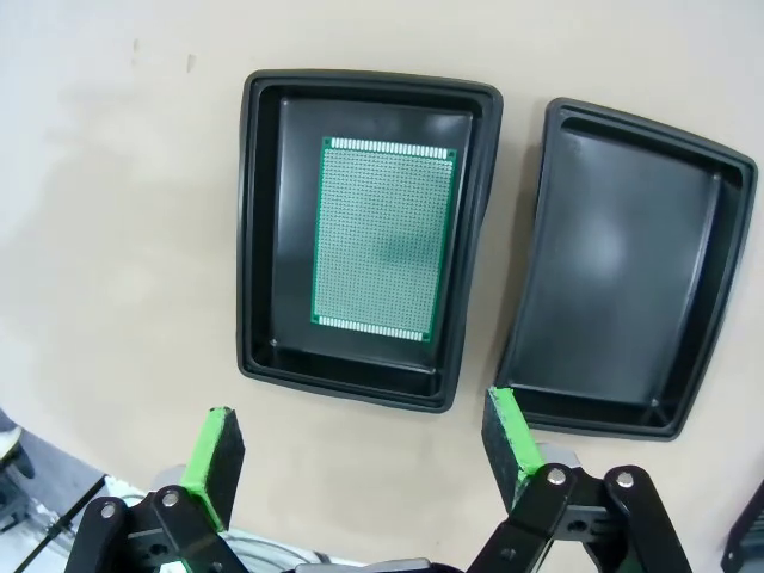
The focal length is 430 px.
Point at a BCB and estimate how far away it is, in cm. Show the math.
Location: (384, 236)
Edge pixels: (369, 331), (390, 142)
Size in pixels = √((390 − 369)² + (331 − 142)²) = 190 px
Physical size ≈ 11.8 cm
Distance = focal length × physical size / size in pixels = 430 × 11.8 / 190 = 26.7 cm
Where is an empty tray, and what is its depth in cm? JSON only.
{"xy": [621, 264], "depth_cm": 23.6}
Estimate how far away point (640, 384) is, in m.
0.26
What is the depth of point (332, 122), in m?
0.24
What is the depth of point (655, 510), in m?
0.07
